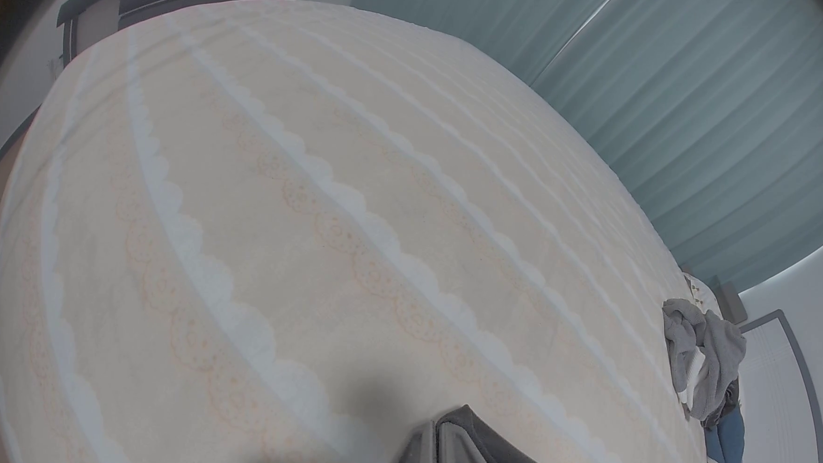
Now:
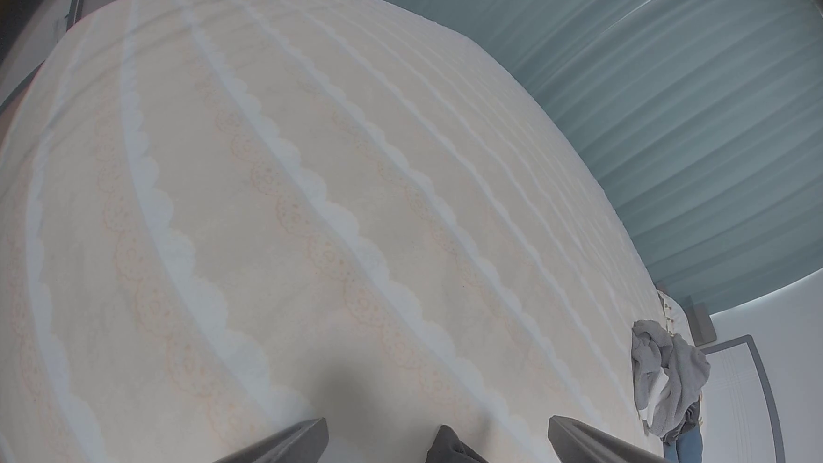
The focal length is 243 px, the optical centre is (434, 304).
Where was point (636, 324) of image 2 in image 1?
[666, 303]
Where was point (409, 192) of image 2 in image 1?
[416, 172]
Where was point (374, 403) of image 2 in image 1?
[390, 378]
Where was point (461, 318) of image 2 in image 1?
[480, 290]
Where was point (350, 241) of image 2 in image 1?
[358, 217]
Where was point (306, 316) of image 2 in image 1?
[314, 288]
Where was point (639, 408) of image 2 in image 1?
[678, 391]
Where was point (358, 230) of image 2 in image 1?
[366, 206]
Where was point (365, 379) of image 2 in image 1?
[379, 352]
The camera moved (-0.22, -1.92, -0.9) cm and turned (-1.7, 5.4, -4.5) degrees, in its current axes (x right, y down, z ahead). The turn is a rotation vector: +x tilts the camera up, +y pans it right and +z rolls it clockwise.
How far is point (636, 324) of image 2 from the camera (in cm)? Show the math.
Same point in image 1: (666, 303)
Lens distortion: too large to triangulate
Depth ≈ 39.7 cm
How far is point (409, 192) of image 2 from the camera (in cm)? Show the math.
Same point in image 1: (416, 172)
Lens distortion: too large to triangulate
Depth ≈ 16.0 cm
